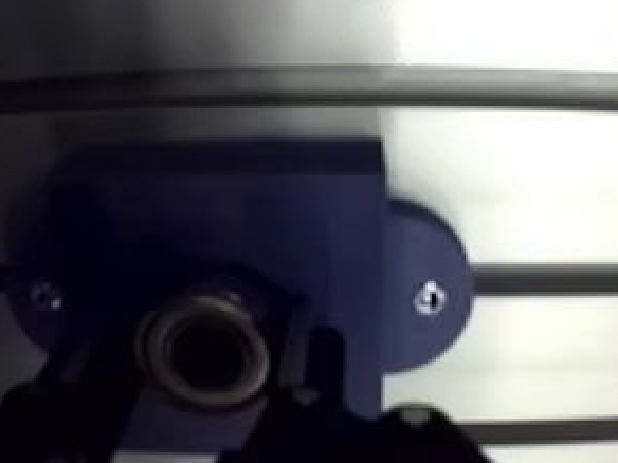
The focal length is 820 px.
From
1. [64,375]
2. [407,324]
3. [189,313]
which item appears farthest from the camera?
[407,324]

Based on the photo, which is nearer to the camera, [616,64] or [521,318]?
[616,64]

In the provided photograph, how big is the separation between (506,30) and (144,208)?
90 mm

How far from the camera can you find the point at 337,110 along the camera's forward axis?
0.613ft

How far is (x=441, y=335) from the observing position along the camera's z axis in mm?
197

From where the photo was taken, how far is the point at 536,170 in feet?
0.623

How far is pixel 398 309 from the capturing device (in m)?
0.196

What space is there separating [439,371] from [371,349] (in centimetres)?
3.8

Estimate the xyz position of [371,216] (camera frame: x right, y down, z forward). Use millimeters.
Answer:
(13, -3, 170)

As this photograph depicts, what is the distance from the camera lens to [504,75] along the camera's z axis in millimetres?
188

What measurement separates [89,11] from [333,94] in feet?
0.199

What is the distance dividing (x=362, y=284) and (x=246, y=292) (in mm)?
25

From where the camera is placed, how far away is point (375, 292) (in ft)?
0.579

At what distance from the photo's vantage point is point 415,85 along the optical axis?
189mm

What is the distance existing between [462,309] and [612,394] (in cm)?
5.9

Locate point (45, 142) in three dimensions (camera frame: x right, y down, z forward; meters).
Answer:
(-0.065, -0.022, 0.193)

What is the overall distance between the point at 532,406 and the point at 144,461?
114 millimetres

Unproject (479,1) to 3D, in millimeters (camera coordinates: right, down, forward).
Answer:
(38, -52, 175)

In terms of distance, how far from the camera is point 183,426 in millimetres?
193

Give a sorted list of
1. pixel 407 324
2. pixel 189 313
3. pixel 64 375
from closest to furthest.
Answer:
1. pixel 64 375
2. pixel 189 313
3. pixel 407 324

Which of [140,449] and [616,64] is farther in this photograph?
[140,449]

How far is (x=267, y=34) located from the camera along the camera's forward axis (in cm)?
18.0
